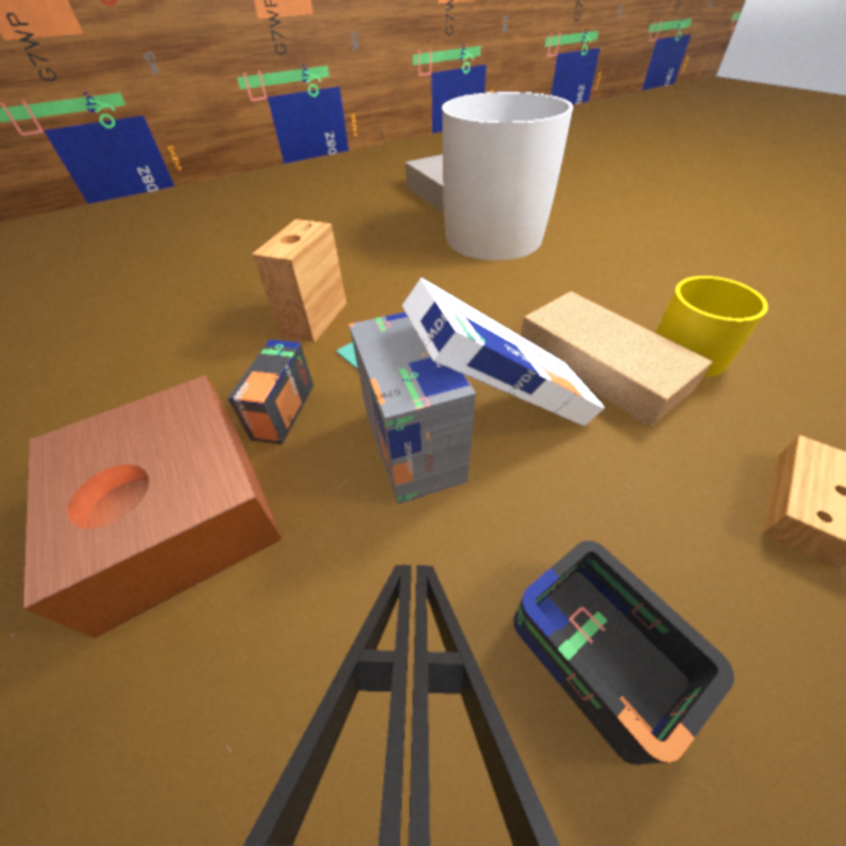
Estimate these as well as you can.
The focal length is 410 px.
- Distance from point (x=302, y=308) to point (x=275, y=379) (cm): 9.7 centimetres
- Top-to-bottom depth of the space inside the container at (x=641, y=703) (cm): 2.6 centimetres
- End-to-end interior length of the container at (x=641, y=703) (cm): 6.2 centimetres
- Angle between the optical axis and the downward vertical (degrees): 42 deg
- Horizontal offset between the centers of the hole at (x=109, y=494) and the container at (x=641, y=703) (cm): 24.7 centimetres
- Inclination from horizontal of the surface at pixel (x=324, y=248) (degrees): 90 deg
